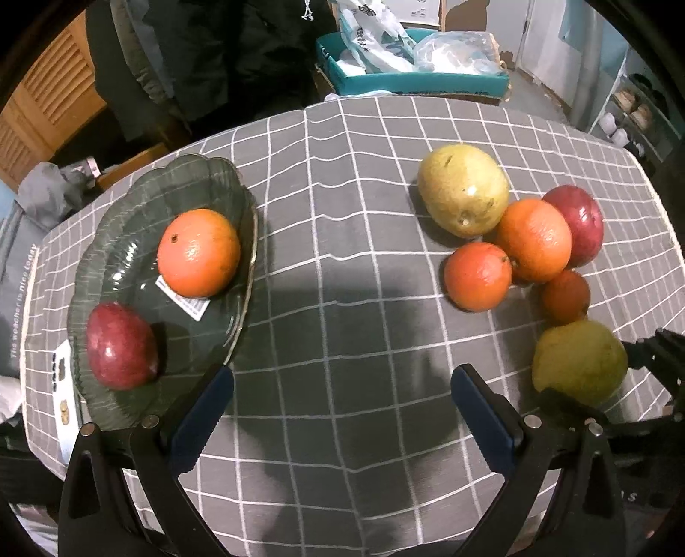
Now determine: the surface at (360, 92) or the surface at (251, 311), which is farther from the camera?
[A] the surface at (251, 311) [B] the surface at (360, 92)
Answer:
B
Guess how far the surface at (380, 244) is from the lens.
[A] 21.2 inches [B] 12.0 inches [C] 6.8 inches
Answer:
C
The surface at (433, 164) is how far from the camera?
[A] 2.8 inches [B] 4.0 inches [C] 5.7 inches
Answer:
C
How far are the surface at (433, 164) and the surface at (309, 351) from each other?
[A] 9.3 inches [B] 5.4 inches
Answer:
B
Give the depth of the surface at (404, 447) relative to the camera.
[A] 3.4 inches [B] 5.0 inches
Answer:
B
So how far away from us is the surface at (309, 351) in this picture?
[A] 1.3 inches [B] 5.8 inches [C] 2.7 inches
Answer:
B
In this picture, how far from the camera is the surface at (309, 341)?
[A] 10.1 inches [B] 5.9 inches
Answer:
B
